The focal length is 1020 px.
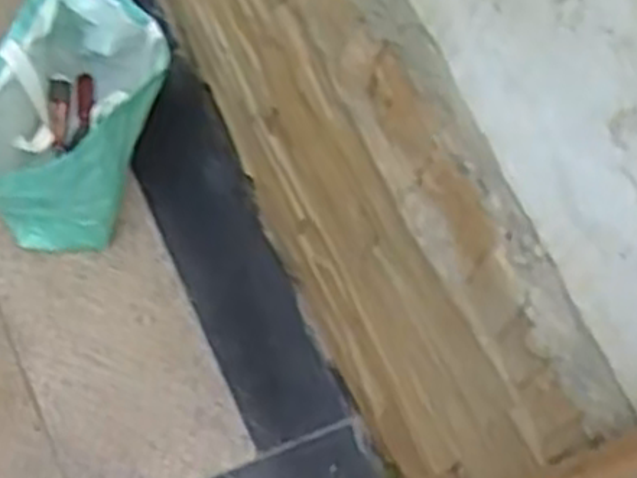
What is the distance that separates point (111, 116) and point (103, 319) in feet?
0.964

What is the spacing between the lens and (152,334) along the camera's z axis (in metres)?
1.427

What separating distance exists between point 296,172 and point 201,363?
12.25 inches

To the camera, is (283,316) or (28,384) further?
(283,316)

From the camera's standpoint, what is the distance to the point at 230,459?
4.476 feet

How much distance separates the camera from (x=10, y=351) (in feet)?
4.455

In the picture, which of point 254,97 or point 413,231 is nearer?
point 413,231

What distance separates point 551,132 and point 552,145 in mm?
10

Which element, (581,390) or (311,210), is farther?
(311,210)

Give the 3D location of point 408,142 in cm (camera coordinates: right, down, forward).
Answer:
(8.4, -9.1, 99.7)

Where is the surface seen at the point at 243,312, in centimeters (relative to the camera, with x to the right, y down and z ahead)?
(-11.0, 10.7, 147.3)

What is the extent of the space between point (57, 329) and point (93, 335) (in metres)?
0.051

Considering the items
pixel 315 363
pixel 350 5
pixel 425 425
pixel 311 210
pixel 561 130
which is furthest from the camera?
pixel 315 363

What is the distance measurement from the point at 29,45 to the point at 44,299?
0.350 meters

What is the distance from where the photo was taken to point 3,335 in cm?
136.6

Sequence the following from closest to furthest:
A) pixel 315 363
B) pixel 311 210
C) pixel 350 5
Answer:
1. pixel 350 5
2. pixel 311 210
3. pixel 315 363

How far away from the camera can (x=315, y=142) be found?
4.001ft

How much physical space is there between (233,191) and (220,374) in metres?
0.291

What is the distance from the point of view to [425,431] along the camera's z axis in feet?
3.953

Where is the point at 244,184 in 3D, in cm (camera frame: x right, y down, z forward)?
(-11.2, -8.1, 153.3)

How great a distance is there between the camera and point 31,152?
135.3 centimetres

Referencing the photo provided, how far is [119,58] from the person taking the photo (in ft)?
4.700

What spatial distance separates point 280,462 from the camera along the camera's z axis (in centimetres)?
136.9
